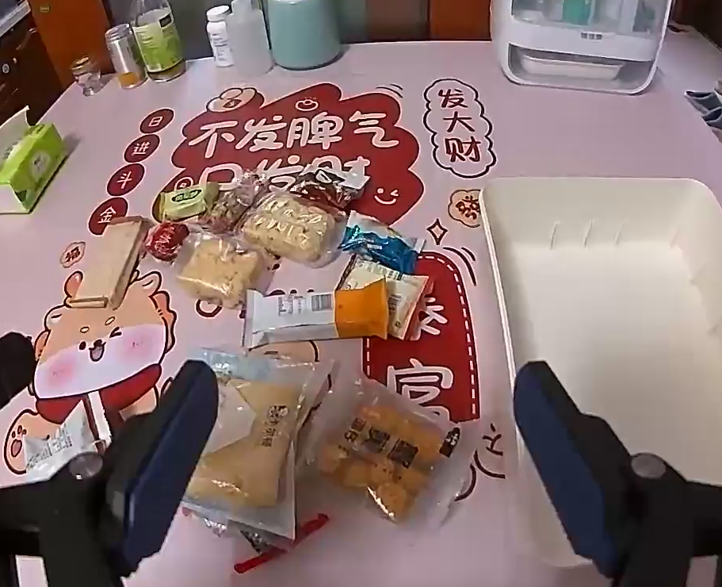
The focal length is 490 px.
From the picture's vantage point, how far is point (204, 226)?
1.641ft

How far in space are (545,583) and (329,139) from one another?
0.54 metres

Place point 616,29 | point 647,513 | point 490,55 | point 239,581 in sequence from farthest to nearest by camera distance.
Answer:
point 490,55, point 616,29, point 239,581, point 647,513

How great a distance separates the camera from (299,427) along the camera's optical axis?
34.9 cm

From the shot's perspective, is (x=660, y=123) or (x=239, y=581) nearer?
(x=239, y=581)

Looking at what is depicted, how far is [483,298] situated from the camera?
43.5 cm

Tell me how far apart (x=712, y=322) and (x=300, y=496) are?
399 millimetres

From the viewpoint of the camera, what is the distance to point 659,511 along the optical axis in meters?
0.07

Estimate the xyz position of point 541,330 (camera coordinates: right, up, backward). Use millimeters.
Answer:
(159, -35, -409)

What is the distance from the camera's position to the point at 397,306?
42.1 cm

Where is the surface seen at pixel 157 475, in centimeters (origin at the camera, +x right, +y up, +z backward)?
(-4.0, -3.7, -8.5)

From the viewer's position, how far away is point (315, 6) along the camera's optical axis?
0.62 metres

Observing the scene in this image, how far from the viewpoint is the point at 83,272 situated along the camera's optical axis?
0.49m

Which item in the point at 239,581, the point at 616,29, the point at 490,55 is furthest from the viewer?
the point at 490,55

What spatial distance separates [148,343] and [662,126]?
70.6 centimetres

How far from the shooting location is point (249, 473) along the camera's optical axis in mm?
318

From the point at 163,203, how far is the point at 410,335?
324mm

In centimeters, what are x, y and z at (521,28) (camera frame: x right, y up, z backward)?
(21.7, 34.7, -55.0)

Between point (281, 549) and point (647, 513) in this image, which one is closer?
point (647, 513)

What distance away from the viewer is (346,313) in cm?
40.4

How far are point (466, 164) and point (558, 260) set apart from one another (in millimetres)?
168

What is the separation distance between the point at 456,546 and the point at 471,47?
2.372 feet
